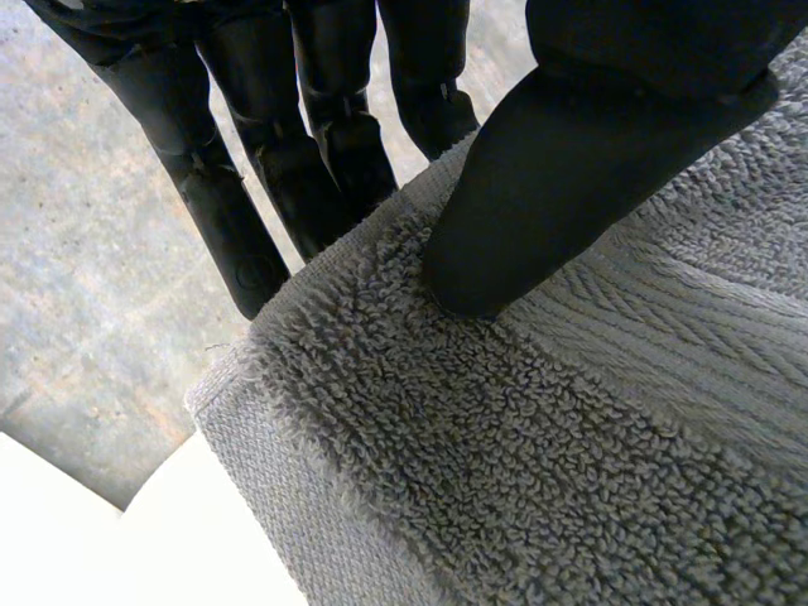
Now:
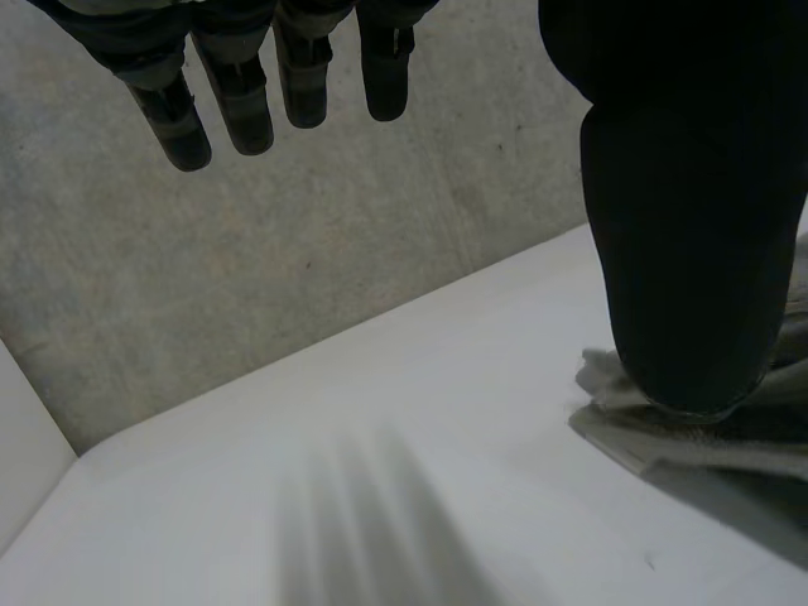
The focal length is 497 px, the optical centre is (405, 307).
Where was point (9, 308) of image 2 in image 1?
out of view
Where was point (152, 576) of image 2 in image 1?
out of view
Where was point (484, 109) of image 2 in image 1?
out of view
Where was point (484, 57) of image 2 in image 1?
out of view
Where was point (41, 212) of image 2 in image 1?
out of view
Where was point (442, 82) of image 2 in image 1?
out of view
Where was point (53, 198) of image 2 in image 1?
out of view
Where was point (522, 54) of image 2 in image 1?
out of view
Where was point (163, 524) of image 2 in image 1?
out of view
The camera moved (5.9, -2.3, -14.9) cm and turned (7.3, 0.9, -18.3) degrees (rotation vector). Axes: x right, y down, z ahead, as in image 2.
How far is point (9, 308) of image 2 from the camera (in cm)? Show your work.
Same point in image 1: out of view, so can't triangulate
Depth ≈ 57.0 cm
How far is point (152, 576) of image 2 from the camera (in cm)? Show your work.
Same point in image 1: out of view, so can't triangulate
Depth ≈ 30.1 cm
